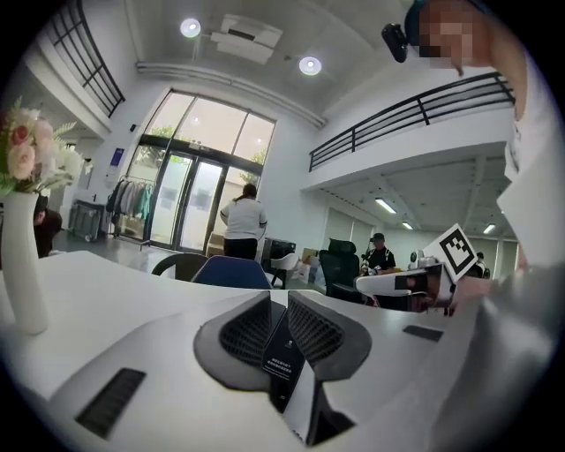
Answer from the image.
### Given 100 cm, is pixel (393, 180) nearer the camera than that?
No

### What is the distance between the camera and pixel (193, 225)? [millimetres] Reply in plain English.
The camera sees pixel (193, 225) at a depth of 2955 mm.

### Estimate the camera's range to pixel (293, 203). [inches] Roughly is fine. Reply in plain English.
Relative to the camera, pixel (293, 203) sits at a depth of 149 in.

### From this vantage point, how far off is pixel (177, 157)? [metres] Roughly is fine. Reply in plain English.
Pixel (177, 157) is at a depth of 2.67 m.

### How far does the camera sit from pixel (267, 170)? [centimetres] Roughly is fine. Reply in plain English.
From where the picture was taken, pixel (267, 170) is about 346 cm away.

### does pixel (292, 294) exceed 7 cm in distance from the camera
Yes

